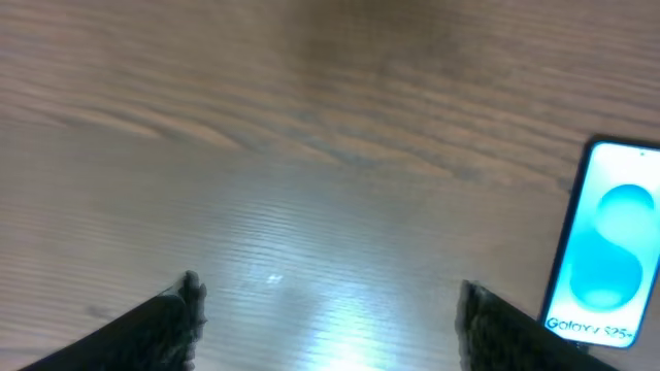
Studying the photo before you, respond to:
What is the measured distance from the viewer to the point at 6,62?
0.784 feet

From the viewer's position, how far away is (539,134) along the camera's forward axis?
0.248 m

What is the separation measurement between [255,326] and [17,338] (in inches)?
7.66

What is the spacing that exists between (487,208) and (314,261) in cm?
13.9

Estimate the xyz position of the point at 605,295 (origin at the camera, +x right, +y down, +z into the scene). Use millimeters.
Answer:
(212, 85, 257)

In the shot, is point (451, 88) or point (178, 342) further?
point (451, 88)

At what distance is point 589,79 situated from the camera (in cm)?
24.2

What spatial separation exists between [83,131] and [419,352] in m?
0.313

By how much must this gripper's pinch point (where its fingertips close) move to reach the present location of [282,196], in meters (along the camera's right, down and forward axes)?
(-0.037, -0.026, 0.159)

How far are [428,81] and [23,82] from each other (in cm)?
29.4

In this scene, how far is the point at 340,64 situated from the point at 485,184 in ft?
0.460

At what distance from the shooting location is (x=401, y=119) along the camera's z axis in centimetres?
24.6

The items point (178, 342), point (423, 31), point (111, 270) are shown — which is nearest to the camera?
point (178, 342)

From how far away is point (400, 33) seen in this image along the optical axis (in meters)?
0.237

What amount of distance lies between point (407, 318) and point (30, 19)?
35.6 cm

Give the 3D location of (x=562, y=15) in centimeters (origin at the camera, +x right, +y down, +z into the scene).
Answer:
(16.3, -12.1, 23.6)

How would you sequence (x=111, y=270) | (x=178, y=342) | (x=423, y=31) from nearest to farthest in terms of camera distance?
(x=178, y=342)
(x=423, y=31)
(x=111, y=270)

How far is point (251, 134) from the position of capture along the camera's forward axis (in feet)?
0.811

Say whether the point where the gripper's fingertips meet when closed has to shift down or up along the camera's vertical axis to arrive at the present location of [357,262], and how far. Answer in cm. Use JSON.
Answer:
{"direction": "down", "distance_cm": 2.6}

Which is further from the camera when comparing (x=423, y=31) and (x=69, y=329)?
(x=69, y=329)

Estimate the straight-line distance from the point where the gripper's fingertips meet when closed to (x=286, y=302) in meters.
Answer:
0.185

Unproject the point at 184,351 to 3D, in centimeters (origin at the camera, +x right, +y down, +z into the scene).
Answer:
(-4.2, 4.8, 9.5)

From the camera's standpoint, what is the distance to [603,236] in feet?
0.823

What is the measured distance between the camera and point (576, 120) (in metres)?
0.246

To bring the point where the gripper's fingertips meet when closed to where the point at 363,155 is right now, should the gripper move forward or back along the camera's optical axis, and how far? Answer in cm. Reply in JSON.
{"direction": "forward", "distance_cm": 15.4}

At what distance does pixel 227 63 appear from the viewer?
240mm

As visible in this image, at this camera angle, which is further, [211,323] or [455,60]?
[211,323]
